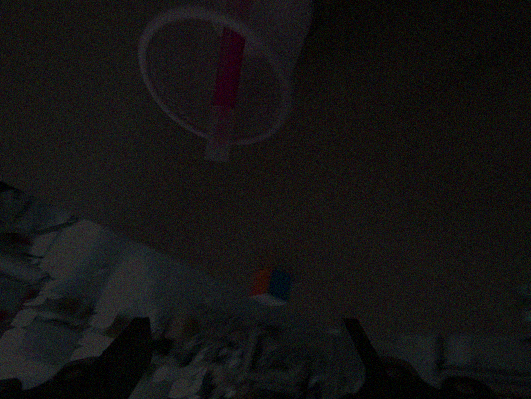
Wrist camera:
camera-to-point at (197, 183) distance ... 46.0 cm
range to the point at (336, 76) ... 26.6 cm
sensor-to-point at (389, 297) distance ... 68.7 cm
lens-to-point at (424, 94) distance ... 26.2 cm
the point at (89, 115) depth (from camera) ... 38.4 cm
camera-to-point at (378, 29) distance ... 22.7 cm
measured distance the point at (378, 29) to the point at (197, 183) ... 30.9 cm
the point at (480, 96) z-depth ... 25.3 cm
